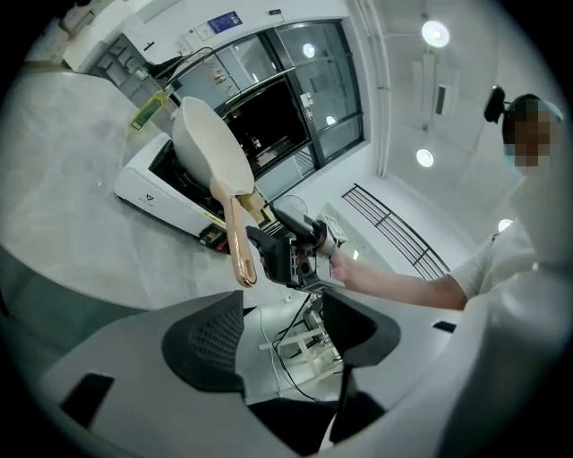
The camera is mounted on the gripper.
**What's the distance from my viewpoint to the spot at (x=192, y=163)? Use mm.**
221 mm

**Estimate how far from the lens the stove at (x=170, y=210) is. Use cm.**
20.4 cm

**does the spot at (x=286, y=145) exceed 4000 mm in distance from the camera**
No

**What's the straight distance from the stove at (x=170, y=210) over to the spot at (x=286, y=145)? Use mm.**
3034 mm

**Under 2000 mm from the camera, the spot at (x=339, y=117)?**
No

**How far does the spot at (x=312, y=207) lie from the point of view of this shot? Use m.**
3.873 m

